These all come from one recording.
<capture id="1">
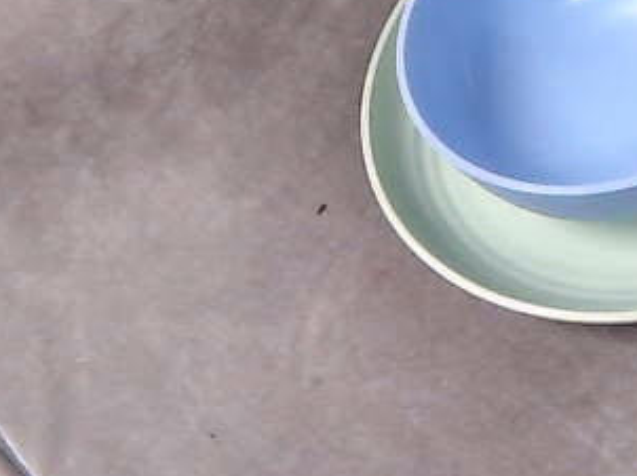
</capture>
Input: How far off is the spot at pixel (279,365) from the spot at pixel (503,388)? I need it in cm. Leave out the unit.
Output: 8.8
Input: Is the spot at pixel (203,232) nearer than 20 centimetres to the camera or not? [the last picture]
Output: no
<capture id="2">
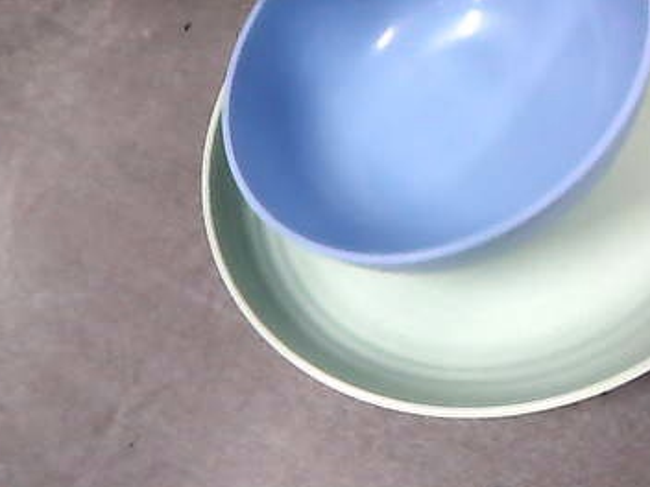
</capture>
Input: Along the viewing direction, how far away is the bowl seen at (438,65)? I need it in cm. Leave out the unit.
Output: 31.9
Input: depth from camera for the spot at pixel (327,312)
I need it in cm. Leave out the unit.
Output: 31.4
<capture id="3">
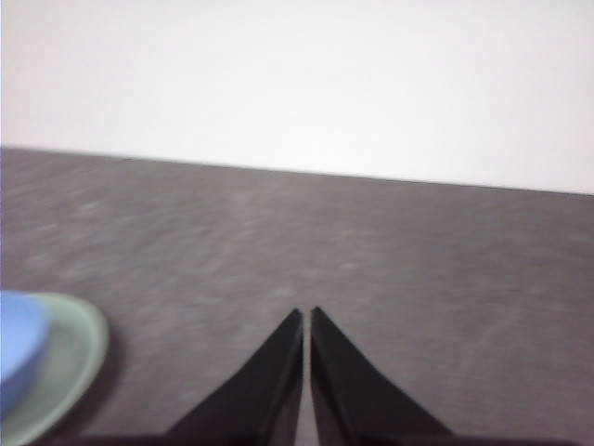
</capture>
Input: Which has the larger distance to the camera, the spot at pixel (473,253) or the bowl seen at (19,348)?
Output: spot at pixel (473,253)
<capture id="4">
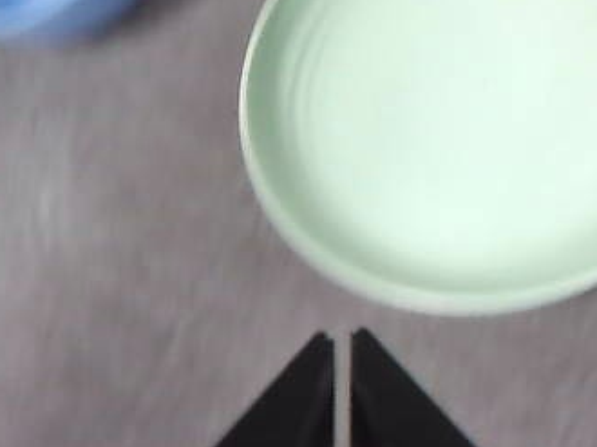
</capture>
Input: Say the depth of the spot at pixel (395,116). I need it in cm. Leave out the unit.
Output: 34.3
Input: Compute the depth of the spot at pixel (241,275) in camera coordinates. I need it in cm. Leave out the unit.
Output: 35.1
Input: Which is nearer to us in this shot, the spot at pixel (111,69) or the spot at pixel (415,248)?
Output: spot at pixel (415,248)
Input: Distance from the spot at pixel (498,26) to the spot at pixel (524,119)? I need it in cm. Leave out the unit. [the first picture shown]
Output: 3.5
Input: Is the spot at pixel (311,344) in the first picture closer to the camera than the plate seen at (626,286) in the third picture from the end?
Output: no
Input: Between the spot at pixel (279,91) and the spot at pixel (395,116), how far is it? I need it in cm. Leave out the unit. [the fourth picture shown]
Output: 5.4
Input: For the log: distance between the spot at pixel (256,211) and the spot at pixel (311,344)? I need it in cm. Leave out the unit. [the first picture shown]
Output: 6.9
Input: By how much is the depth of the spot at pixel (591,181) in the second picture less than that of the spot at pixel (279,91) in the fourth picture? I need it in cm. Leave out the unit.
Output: 11.2
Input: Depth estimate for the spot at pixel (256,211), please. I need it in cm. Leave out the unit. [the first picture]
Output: 39.6
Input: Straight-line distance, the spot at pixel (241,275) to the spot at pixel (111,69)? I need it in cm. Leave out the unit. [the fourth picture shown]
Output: 14.0
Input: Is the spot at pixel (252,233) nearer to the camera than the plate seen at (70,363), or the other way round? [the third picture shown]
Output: plate seen at (70,363)
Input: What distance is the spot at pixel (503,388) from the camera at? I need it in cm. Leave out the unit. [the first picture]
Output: 31.3
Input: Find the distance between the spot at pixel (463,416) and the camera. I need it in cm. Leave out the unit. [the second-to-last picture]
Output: 33.5
